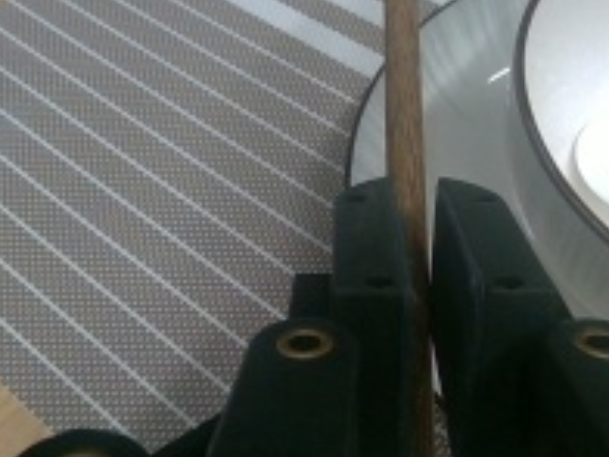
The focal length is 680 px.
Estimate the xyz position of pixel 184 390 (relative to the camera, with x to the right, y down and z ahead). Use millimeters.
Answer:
(-33, 45, 191)

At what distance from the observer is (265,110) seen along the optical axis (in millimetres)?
236

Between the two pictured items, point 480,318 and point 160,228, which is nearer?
point 480,318

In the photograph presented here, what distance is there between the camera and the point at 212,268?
0.682ft

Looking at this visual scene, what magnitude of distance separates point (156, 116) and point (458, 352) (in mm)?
179

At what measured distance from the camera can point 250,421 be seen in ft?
0.20

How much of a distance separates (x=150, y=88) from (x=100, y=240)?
6.2 centimetres

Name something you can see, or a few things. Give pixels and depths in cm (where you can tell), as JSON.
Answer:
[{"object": "plate", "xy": [433, 88]}, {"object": "striped placemat", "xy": [79, 153], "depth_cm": 23.4}]

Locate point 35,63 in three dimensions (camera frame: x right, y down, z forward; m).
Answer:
(-0.100, -0.062, 0.257)

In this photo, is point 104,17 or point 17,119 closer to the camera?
point 17,119

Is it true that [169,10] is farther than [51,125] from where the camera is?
Yes

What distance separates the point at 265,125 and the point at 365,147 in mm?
55

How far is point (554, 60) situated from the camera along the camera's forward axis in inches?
6.46

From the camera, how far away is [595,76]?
0.18 m

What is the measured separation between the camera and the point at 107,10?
267 millimetres

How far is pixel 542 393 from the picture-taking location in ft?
0.24

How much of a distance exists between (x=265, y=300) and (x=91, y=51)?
0.12 meters

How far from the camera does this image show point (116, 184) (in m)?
0.23
